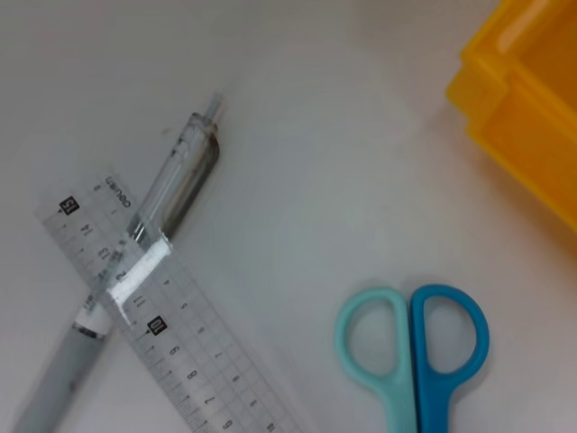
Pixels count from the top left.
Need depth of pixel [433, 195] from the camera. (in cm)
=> 20.3 cm.
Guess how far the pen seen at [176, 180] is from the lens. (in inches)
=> 7.6 in.
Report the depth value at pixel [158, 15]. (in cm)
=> 21.2 cm.
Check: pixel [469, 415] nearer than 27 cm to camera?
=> Yes.
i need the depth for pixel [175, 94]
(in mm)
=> 206 mm.
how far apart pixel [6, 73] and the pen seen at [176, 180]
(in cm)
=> 7.7 cm.
